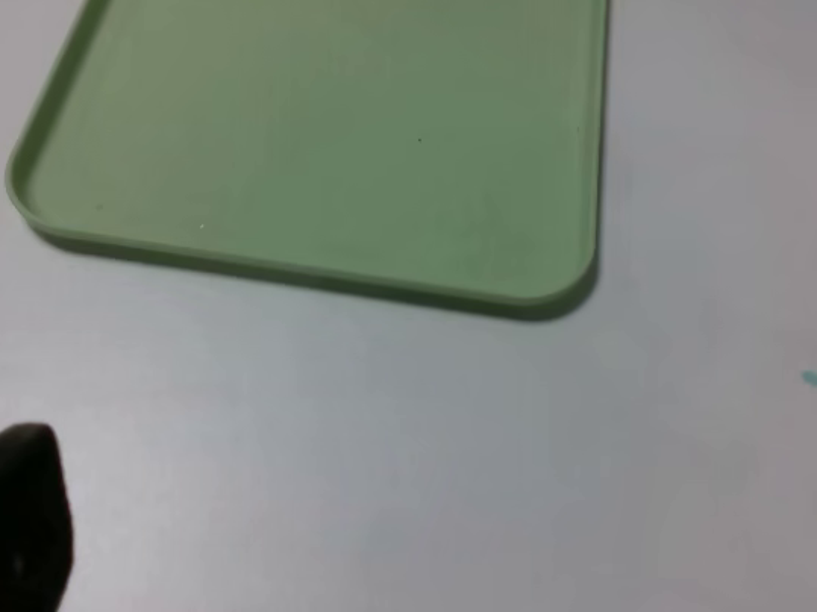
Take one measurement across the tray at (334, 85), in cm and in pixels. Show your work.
Real size ≈ 25.8 cm
Opposite edges: (54, 74), (600, 99)
Apparent size = √((600 − 54)² + (99 − 74)²) = 547 px
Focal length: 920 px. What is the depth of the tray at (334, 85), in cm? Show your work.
Depth = focal length × real size ÷ apparent size = 920 × 25.8 ÷ 547 = 43.4 cm
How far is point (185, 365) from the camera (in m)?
0.365
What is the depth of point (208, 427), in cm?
35.2
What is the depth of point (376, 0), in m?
0.478
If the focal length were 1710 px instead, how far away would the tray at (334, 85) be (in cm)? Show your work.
Depth = focal length × real size ÷ apparent size = 1710 × 25.8 ÷ 547 = 80.7 cm
